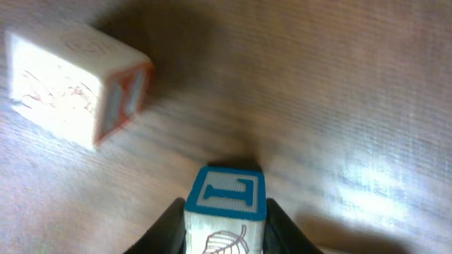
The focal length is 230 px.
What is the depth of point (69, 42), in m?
0.071
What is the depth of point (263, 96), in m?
0.090
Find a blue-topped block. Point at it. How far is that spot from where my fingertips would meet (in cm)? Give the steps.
Where the fingertips would meet: at (223, 210), depth ≈ 9.5 cm
Blue-topped block: at (227, 195), depth ≈ 8.6 cm
Forward = object depth - fingertip depth = 8.6 - 9.5 = -0.9 cm
Right of the fingertips ≈ 0.1 cm
Down from the fingertips ≈ -0.9 cm
Distance = sqrt(forward^2 + right^2 + down^2) = sqrt((-0.9)^2 + 0.1^2 + (-0.9)^2) = 1.3 cm
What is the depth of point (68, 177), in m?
0.132
